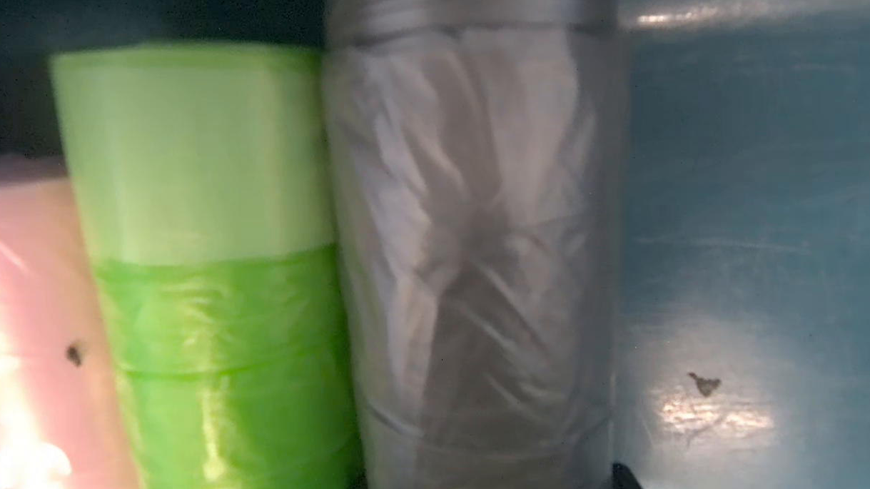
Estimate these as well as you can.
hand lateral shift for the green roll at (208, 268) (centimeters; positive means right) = -3.9
